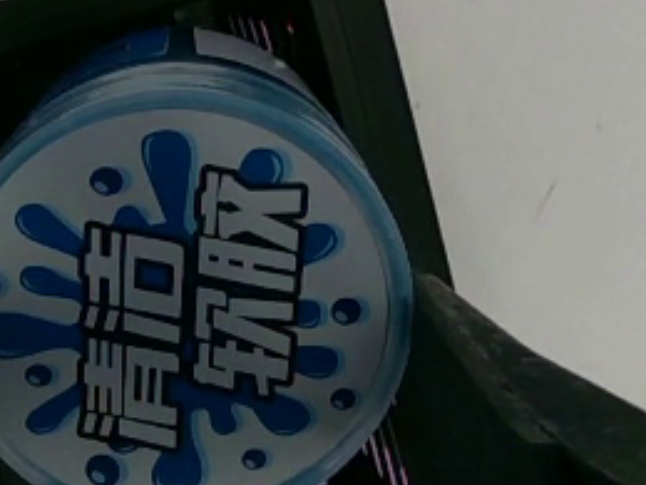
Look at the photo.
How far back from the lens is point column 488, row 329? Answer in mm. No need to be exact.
roughly 116 mm
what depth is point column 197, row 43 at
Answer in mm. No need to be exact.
roughly 154 mm
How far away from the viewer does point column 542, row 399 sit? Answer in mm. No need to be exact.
roughly 95 mm
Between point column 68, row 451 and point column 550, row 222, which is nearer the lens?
point column 68, row 451
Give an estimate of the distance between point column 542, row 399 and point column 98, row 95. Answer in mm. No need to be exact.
roughly 64 mm
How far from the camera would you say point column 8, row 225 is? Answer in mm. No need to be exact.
roughly 122 mm
